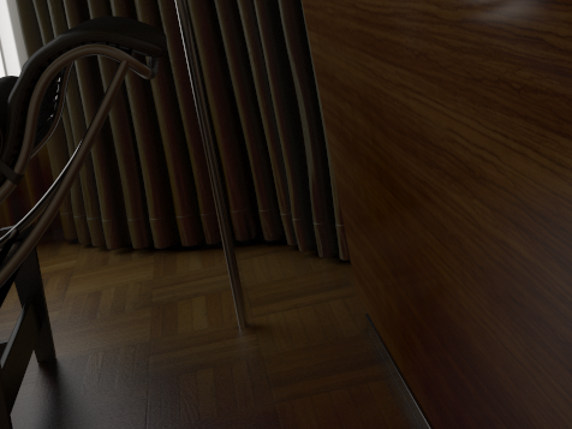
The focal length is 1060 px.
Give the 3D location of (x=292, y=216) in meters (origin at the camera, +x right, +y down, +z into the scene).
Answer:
(0.02, 0.00, 3.07)

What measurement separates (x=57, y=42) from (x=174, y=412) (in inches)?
31.2

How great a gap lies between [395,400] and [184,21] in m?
0.98

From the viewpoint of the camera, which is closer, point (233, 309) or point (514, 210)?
point (514, 210)

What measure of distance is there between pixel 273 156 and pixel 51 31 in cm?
96

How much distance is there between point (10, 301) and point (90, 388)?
0.89 m

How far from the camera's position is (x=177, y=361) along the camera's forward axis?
98.7 inches

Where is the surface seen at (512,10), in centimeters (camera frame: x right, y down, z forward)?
(19, -17, 87)

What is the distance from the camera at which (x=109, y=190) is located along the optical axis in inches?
137

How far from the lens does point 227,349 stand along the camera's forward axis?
252 centimetres

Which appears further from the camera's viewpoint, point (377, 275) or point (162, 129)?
point (162, 129)

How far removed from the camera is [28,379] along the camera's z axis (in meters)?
2.58

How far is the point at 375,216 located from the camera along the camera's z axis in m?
1.90

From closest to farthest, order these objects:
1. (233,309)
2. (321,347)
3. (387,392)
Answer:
(387,392)
(321,347)
(233,309)

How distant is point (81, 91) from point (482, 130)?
8.30 feet

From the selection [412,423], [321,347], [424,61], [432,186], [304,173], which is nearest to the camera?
[424,61]

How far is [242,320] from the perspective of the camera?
2627 mm

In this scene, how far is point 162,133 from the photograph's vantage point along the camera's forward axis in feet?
10.8

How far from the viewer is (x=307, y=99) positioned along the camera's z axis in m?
2.88

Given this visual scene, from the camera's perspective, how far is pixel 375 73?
5.17ft

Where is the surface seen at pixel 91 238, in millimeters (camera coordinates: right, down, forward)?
(-648, 78, 3597)

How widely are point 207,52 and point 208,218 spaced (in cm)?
52

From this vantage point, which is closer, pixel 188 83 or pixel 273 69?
pixel 273 69
